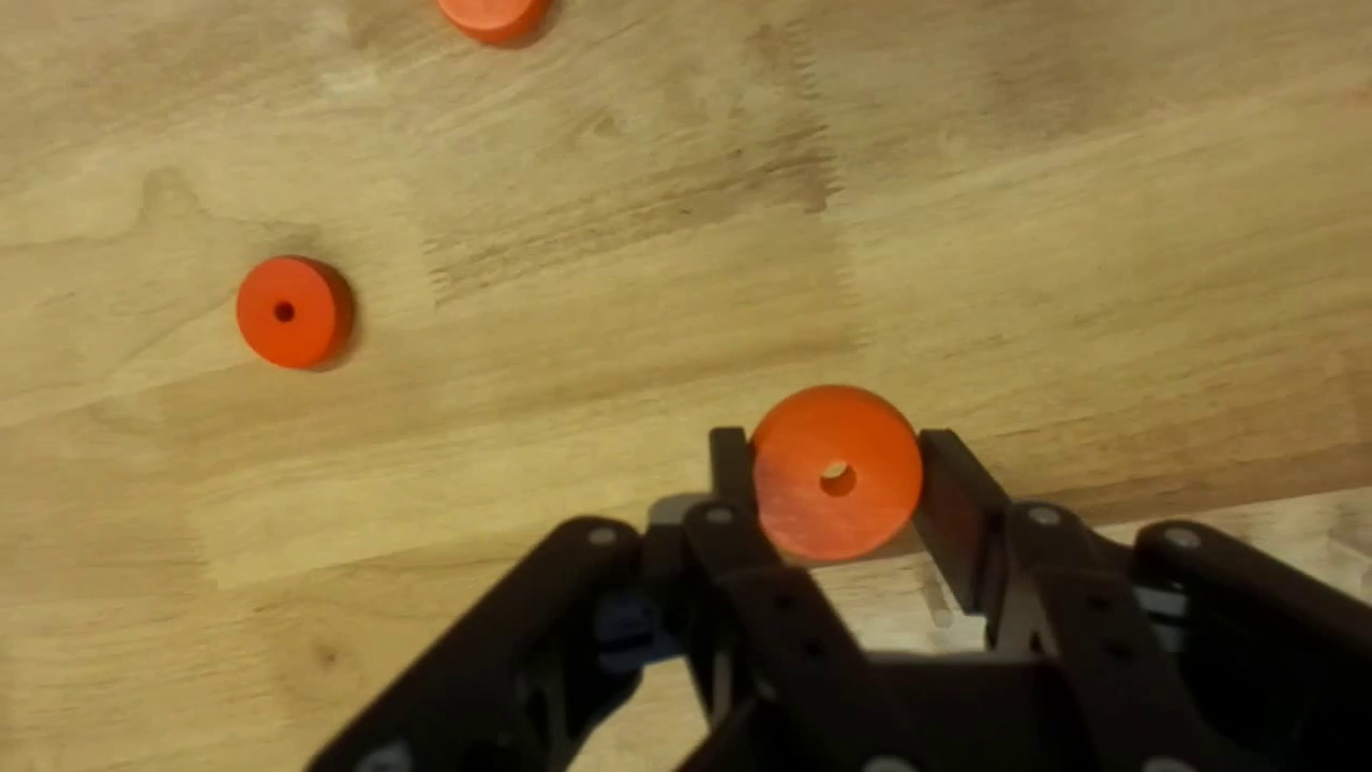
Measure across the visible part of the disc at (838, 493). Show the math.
True size ≈ 3.5 cm
Edge pixels: (838, 385), (838, 561)
Size in pixels = 561 − 385 = 176 px
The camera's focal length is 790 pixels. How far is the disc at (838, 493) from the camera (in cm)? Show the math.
Distance from the camera = focal length × true size / size in pixels = 790 × 3.5 / 176 = 15.7 cm
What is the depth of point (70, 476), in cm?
28.6
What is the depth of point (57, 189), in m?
0.273
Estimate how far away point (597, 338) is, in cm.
25.4
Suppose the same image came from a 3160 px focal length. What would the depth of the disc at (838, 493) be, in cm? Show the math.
Distance from the camera = focal length × true size / size in pixels = 3160 × 3.5 / 176 = 62.8 cm
